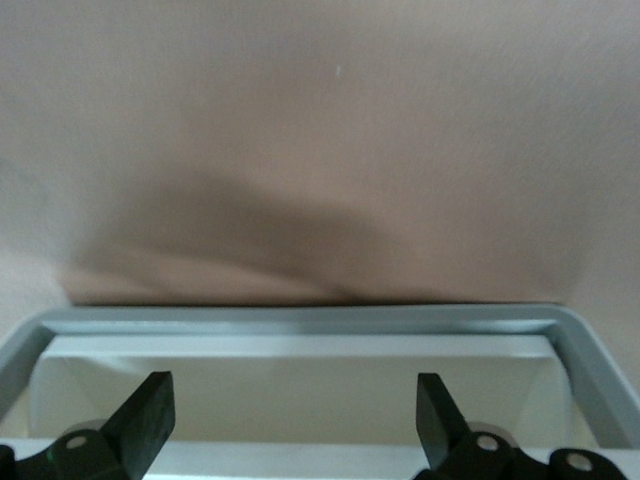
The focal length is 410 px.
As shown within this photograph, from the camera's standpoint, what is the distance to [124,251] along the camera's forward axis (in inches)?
7.96

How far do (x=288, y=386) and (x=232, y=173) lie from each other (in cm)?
11.5

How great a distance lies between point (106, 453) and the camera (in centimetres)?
9.8

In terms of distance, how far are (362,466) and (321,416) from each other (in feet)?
0.30

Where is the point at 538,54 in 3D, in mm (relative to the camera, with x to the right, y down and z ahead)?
(72, -61, 135)

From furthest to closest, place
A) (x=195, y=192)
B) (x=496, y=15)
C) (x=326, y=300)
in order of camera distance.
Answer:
(x=326, y=300), (x=195, y=192), (x=496, y=15)

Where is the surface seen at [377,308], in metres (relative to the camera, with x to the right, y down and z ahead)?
(0.029, 0.034, 0.207)

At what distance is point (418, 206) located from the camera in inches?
6.86

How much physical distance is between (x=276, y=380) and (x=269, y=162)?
0.371 ft

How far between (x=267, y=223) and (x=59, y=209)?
0.10 metres

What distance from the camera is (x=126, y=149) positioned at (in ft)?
0.55

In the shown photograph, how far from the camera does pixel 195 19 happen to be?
0.14 m

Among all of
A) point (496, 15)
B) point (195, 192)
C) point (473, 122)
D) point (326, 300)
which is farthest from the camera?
point (326, 300)

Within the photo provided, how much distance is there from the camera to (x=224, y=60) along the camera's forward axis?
0.14 meters

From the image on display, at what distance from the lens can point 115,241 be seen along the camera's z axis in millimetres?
199

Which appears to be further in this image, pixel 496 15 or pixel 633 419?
pixel 633 419

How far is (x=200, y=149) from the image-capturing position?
6.53 inches

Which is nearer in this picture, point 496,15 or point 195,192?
point 496,15

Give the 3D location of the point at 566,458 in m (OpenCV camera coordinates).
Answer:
(0.059, 0.052, 0.097)

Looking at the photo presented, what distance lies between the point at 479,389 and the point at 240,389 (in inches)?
4.89

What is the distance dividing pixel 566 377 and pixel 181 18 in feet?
0.69

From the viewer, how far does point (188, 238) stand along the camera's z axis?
0.19 meters
